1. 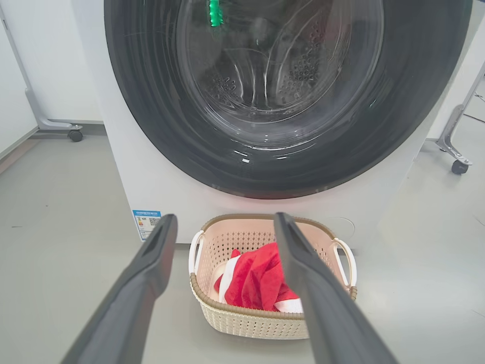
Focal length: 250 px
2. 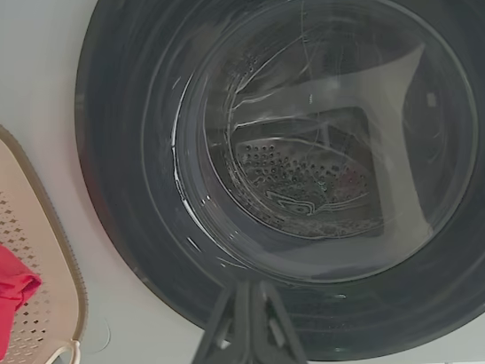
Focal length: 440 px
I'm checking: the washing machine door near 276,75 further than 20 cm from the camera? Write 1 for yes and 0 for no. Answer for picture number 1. 1
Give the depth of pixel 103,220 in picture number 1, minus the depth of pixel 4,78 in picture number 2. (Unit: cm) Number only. 24.0
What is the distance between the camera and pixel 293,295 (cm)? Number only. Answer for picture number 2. 45.0
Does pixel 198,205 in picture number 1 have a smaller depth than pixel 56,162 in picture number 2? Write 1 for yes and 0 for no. 0
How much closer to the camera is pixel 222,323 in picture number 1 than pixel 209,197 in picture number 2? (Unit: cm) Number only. 8.6
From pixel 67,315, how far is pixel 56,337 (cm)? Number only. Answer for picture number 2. 2.6
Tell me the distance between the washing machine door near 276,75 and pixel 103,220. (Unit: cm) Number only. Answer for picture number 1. 57.0
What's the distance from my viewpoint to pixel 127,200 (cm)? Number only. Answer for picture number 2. 42.4
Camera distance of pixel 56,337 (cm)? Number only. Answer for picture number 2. 45.3
